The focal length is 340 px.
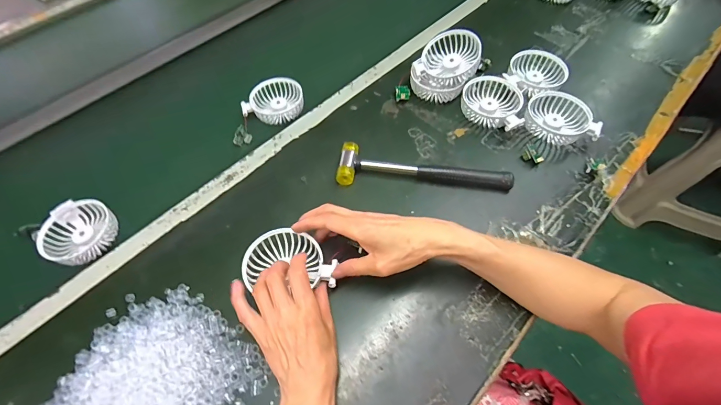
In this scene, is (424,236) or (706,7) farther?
(706,7)

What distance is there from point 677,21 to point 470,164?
58.3 cm

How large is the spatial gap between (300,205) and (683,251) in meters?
1.317

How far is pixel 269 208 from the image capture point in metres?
0.462

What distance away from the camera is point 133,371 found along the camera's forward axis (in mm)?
334

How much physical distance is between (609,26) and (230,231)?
0.806m

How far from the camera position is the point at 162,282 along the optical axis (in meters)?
0.406

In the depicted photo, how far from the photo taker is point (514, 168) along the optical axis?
48.9 cm

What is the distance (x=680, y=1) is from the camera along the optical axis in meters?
0.681

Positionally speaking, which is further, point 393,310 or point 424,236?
point 393,310

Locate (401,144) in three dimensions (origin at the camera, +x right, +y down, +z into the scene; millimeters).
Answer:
(62, -88, 514)

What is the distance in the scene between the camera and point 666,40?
2.196ft

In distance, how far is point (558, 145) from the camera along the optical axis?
50.7cm

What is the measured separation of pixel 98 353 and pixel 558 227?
555 mm

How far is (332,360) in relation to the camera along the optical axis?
330mm

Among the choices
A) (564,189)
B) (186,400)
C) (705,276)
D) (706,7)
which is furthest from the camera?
(705,276)

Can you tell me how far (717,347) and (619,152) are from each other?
36.2 centimetres

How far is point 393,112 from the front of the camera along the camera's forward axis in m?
0.549

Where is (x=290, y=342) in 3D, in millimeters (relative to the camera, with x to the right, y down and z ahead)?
(-66, 133, 318)

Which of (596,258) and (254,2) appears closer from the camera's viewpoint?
(254,2)

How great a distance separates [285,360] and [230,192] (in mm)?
254

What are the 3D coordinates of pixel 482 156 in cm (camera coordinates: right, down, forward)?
(18.1, -6.9, 49.8)

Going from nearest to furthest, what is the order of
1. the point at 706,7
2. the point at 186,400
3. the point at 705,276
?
the point at 186,400, the point at 706,7, the point at 705,276
